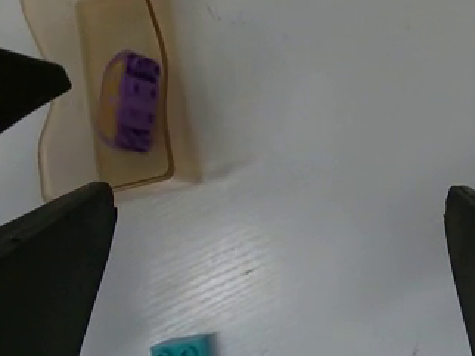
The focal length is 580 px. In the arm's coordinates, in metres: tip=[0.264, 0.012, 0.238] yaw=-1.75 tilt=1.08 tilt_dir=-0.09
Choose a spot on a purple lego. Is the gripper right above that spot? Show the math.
Purple lego: pixel (136, 102)
Spot straight below the gripper: (353, 227)
Offset right in the picture ≈ -0.132 m
Offset up in the picture ≈ 0.076 m
Picture right, in the arm's axes = (cos(yaw), sin(yaw)) = (cos(-1.75), sin(-1.75)) = (-0.178, -0.984)
Picture up, in the arm's axes = (-sin(yaw), cos(yaw)) = (0.984, -0.178)
Move = offset right × picture right + offset up × picture up = -0.132 × (-0.178, -0.984) + 0.076 × (0.984, -0.178) = (0.098, 0.116) m
Target = tip + move = (0.264, 0.012) + (0.098, 0.116) = (0.362, 0.128) m
Distance to move = √(0.098² + 0.116²) = 0.152 m
Lined up (within 0.02 m)? 0.152 ≥ 0.02, so no
